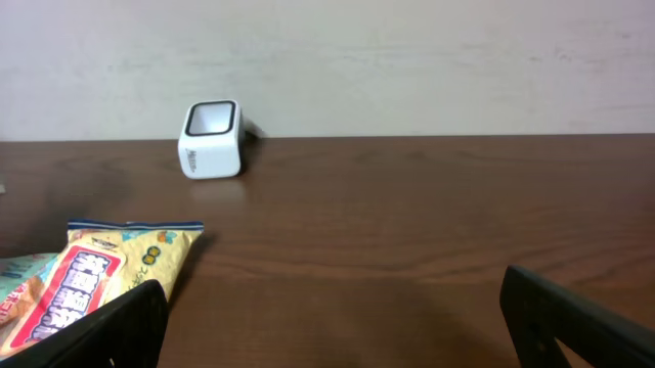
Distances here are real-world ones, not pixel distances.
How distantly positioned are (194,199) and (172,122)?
0.249m

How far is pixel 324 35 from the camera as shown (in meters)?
0.522

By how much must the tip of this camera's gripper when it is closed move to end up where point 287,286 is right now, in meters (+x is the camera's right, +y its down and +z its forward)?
(-0.035, 0.064, 0.221)

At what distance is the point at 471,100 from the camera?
55.0 centimetres

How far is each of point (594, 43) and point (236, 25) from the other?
1.785 ft

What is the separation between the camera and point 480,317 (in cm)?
27.5

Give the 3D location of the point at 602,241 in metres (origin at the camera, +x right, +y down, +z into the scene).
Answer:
(0.291, 0.062, 0.344)

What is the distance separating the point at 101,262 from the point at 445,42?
528 mm

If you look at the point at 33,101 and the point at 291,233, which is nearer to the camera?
the point at 291,233

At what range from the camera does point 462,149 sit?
538mm

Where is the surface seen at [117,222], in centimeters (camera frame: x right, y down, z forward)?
(-26.3, 5.0, 41.8)

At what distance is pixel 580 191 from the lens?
42.4 cm

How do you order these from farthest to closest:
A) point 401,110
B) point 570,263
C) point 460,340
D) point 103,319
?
point 401,110 → point 570,263 → point 460,340 → point 103,319

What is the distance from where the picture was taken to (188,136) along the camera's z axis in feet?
1.577

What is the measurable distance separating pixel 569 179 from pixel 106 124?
79.3 centimetres

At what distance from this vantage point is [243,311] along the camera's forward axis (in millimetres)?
294

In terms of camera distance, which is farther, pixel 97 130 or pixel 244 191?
pixel 97 130

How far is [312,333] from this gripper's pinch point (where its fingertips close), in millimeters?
198

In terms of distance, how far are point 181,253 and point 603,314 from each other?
0.326m

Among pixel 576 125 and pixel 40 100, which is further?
pixel 40 100

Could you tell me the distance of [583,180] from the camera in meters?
0.444

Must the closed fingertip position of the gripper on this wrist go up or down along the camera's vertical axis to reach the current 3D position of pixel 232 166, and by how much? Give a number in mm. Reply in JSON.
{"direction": "up", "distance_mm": 59}

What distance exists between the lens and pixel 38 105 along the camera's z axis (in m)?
0.641

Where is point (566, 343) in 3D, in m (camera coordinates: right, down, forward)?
(0.052, 0.035, 0.070)

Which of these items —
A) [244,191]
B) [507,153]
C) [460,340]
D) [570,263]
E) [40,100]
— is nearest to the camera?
[460,340]

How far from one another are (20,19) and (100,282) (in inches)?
22.09

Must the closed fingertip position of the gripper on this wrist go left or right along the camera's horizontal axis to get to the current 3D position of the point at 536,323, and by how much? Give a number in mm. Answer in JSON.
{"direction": "right", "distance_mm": 52}
